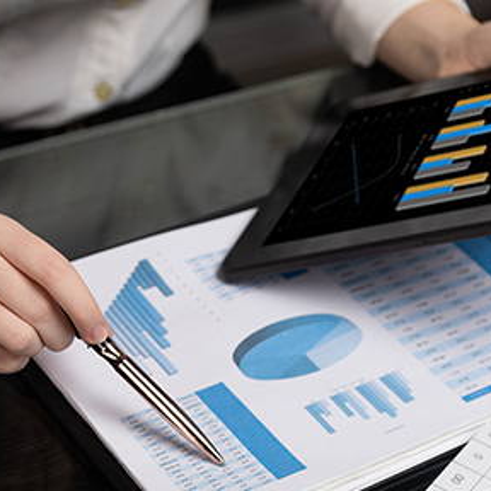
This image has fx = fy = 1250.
the silver pen physical width (cm) ... 0.9
farthest of the silver pen and the tablet at <473, 155> ... tablet
